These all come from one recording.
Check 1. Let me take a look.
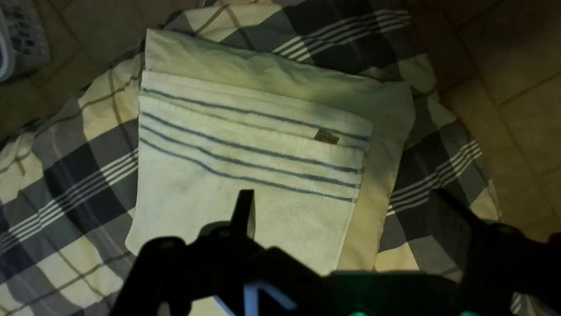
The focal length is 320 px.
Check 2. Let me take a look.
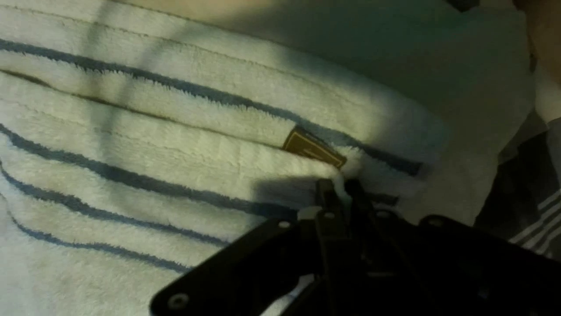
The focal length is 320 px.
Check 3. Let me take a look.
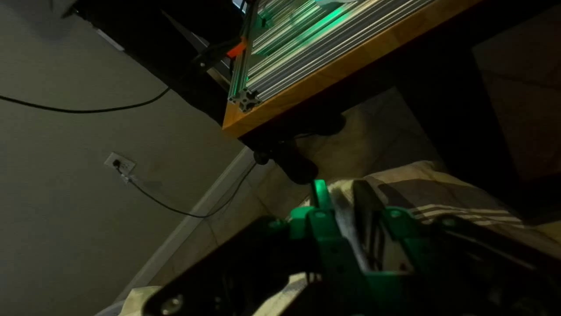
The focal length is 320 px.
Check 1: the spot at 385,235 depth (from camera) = 567 mm
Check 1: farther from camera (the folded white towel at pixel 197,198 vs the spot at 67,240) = the spot at 67,240
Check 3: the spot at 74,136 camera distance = 1351 mm
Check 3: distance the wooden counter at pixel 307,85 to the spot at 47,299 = 1852 mm
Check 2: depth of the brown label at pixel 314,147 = 158 mm
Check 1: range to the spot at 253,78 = 482 mm
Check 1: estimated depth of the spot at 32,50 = 1264 mm
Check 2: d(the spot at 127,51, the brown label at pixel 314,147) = 110 mm
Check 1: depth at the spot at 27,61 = 1241 mm
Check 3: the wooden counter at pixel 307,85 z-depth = 432 mm
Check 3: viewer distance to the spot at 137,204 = 1601 mm
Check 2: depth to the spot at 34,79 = 181 mm
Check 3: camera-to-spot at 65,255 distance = 1545 mm
